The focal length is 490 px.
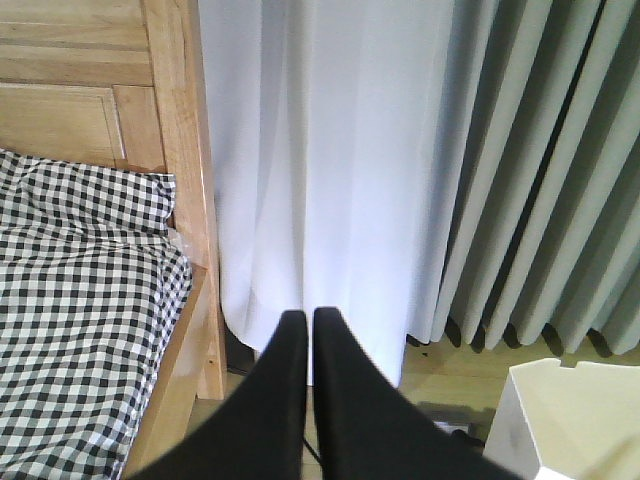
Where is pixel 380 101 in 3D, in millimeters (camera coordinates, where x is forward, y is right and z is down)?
(864, 125, -204)

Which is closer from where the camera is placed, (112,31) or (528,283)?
(112,31)

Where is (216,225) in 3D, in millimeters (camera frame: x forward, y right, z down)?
(960, -179, 14)

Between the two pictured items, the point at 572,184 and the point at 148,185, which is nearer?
the point at 148,185

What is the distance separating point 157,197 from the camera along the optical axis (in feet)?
2.741

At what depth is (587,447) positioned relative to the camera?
0.795m

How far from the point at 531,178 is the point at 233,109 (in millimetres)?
623

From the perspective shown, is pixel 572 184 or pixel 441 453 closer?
pixel 441 453

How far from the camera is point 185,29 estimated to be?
28.09 inches

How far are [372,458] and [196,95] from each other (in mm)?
759

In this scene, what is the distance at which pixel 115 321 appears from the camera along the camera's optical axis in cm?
64.9

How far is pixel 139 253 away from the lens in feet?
2.445

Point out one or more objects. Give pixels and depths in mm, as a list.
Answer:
- checked bedding [81, 311]: 658 mm

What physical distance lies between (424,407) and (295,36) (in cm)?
89.3

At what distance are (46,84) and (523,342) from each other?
1231mm

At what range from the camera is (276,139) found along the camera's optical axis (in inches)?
36.10

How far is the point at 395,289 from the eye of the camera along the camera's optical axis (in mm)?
1029

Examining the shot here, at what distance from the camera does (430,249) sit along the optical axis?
1.134 m
